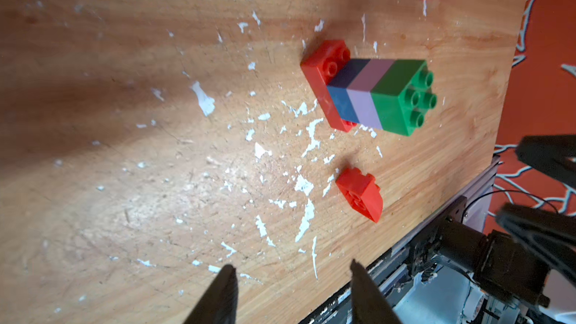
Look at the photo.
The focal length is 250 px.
Prompt: In the camera frame, which vertical direction should the end effector take to reach the green brick @ (404, 98): down or up?
Response: Up

Prompt: Which way should the gripper move sideways to get away from the green brick @ (404, 98), left or right?
Response: Left

Prompt: If the gripper stays put, does the lilac brick @ (372, 72) need to shift left to align with it?
Response: Yep

